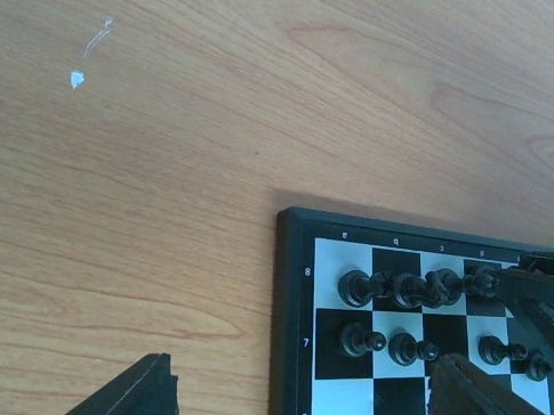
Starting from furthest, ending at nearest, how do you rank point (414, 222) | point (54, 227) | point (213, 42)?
1. point (414, 222)
2. point (213, 42)
3. point (54, 227)

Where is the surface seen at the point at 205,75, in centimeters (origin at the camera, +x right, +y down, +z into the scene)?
(-3.6, -6.6, 22.6)

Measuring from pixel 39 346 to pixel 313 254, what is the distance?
0.386 ft

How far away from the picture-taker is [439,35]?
30.8 cm

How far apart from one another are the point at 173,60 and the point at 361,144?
0.111 m

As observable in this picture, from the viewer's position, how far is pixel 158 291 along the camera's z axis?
0.193m

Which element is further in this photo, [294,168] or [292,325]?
[294,168]

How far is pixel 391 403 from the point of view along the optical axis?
0.207 metres

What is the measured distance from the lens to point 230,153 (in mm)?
222

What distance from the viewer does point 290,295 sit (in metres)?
0.202

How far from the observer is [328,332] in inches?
7.97

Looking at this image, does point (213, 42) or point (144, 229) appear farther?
point (213, 42)

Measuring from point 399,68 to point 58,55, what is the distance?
0.194m

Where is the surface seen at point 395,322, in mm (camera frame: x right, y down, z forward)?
(60, 57, 219)

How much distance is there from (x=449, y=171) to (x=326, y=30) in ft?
0.383

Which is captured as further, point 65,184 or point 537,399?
point 537,399

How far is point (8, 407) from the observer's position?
0.162m

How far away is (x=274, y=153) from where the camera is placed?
232mm

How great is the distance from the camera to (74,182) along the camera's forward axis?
189 mm

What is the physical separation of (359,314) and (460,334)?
66mm

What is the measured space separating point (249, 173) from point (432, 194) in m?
0.120

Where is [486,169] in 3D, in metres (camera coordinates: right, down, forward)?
(0.143, -0.026, 0.298)

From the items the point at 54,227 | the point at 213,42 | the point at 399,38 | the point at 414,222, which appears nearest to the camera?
the point at 54,227
